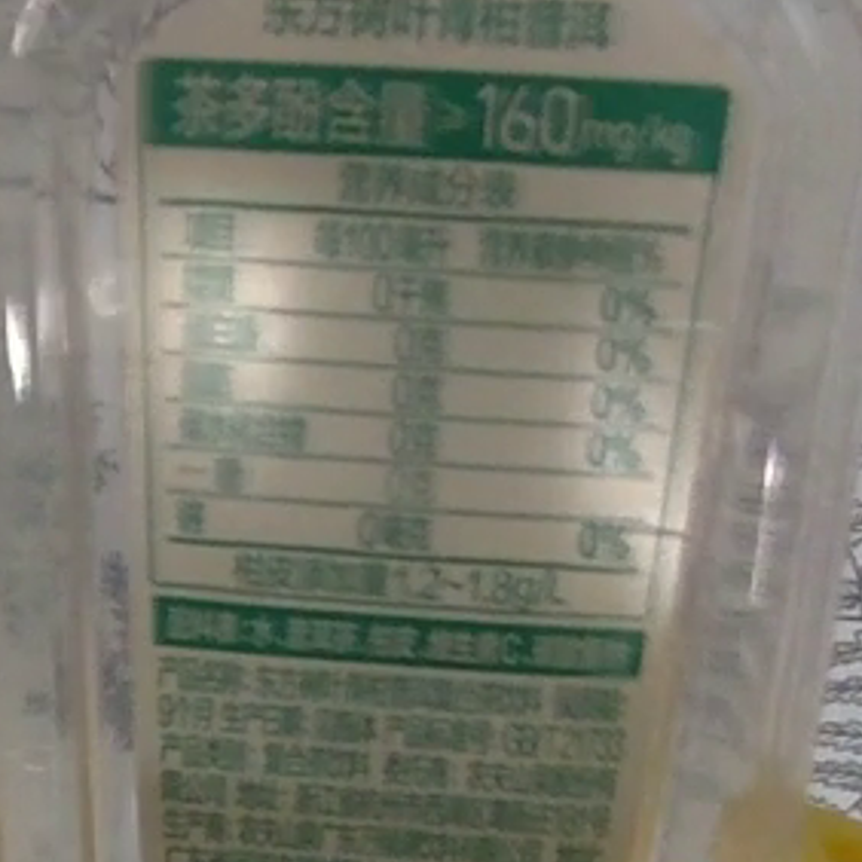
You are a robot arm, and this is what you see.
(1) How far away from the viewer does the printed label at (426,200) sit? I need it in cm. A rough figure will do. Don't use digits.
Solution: six centimetres
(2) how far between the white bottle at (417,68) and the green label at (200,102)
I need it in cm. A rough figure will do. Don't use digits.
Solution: one centimetre
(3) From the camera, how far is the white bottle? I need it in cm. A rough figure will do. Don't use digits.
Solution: six centimetres
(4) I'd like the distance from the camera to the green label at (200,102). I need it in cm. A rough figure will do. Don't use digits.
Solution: six centimetres
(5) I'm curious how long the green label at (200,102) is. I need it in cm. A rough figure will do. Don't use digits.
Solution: three centimetres
